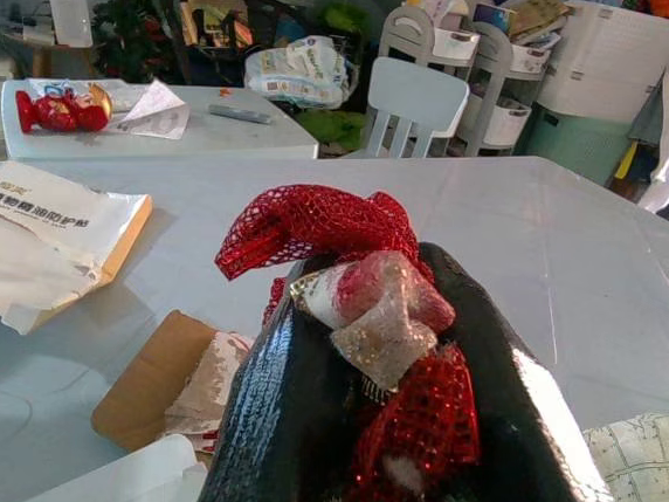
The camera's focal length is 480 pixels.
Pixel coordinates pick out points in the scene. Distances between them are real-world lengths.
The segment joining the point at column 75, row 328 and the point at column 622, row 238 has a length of 506 millimeters.
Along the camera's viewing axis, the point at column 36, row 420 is 191 millimeters out.
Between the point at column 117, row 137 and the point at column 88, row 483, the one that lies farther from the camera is the point at column 117, row 137.
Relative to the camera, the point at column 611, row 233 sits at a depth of 503 millimeters.
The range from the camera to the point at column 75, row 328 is 233 millimeters.
